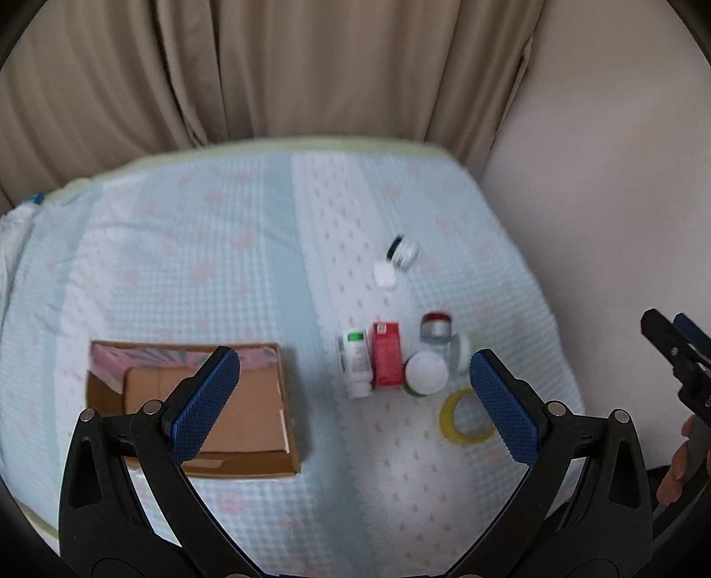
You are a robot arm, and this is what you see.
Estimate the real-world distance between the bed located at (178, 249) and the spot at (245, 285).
Looks like 17.4 cm.

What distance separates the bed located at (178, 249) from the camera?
It's about 44.6 cm away.

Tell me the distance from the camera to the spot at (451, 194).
Looks like 68.4 cm.

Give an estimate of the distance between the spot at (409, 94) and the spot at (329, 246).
Roughly 55.8 cm in a straight line.

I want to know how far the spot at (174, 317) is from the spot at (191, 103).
Approximately 60.1 cm.

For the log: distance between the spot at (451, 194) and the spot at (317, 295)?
Roughly 47.7 cm.

